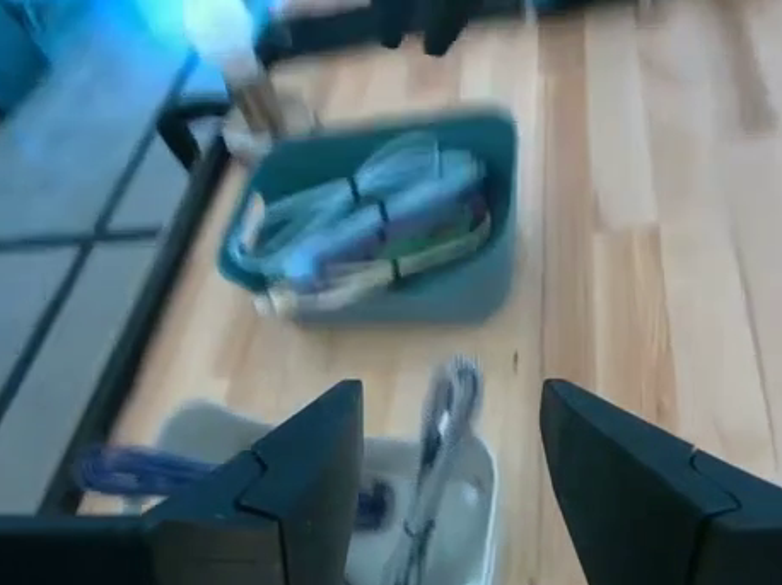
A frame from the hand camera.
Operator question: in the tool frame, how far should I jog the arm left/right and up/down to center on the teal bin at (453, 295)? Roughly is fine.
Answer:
Go 2 centimetres right and 5 centimetres down.
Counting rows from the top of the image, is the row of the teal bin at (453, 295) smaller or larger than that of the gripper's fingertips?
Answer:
The row number is smaller for the teal bin at (453, 295).
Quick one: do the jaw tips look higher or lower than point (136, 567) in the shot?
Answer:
The jaw tips are higher in the shot.
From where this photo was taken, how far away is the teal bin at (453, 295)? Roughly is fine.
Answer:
That's 34 centimetres.
